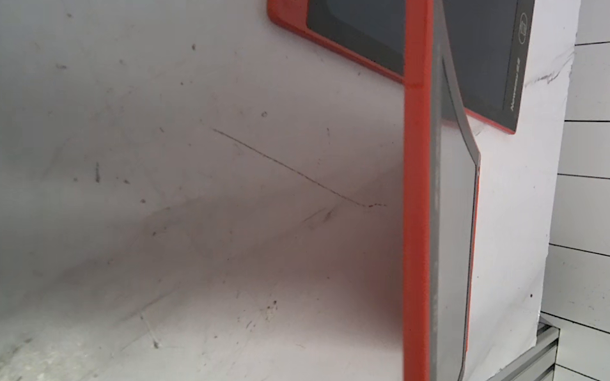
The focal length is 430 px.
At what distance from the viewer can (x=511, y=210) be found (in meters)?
0.334

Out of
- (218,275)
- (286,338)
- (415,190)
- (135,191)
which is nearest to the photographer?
(415,190)

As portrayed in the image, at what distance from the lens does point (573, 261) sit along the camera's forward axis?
0.448 meters

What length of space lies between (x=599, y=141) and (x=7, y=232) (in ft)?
1.667

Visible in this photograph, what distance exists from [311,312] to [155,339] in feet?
0.222

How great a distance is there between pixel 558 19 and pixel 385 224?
10.73 inches

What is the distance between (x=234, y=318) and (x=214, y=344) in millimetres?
11

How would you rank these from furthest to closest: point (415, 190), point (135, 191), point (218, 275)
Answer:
point (218, 275) → point (135, 191) → point (415, 190)

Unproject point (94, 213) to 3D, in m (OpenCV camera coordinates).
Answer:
(-0.057, 0.007, 0.141)

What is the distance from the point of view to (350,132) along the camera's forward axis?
0.202 m

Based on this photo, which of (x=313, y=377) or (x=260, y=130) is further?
(x=313, y=377)

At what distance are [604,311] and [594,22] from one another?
312 mm

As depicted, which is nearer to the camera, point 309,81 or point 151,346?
point 151,346

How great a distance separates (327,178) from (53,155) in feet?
0.321

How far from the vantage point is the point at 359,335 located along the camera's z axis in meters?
0.222

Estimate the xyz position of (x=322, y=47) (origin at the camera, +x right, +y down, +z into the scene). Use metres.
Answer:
(0.009, -0.055, 0.188)

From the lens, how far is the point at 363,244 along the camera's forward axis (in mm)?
216

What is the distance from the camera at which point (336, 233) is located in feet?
0.666

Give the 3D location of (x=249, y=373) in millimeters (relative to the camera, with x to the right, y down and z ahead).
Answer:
(-21, 70, 181)

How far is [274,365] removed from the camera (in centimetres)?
18.9

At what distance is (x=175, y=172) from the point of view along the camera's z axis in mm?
155

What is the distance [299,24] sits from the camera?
0.176 m

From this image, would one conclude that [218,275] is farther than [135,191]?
Yes
